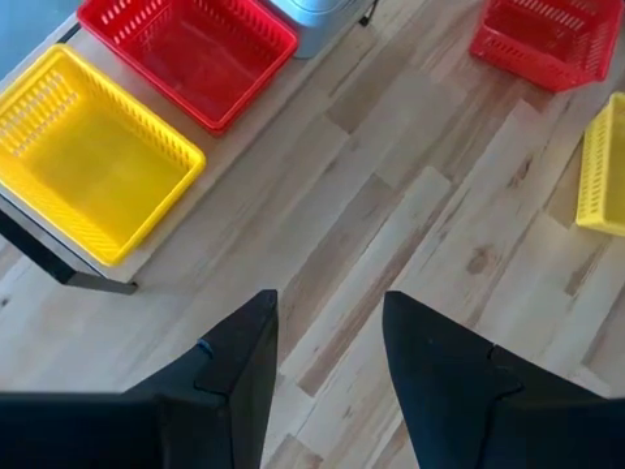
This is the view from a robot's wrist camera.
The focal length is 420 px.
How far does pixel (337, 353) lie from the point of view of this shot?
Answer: 43.1 centimeters.
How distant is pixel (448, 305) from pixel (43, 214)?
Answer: Roughly 39.0 centimeters.
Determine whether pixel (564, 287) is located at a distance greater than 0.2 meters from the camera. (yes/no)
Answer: yes
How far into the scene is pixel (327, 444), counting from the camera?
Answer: 41.5 centimeters from the camera.
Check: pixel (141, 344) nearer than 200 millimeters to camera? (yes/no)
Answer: no
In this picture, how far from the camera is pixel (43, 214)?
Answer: It's roughly 31.0 centimeters from the lens.
